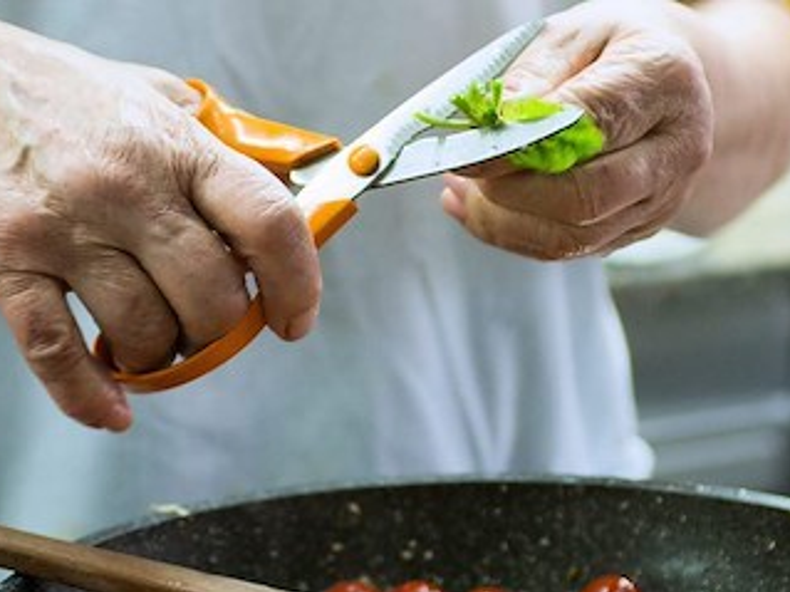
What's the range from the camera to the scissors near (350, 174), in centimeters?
99.4 centimeters
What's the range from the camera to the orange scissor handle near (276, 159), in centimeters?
102.2 centimeters
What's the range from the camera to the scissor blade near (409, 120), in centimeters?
99.8 centimeters
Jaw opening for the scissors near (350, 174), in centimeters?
7.0 centimeters
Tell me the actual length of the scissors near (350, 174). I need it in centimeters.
19.3 centimeters
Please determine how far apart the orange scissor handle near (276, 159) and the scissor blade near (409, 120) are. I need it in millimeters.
55 millimeters
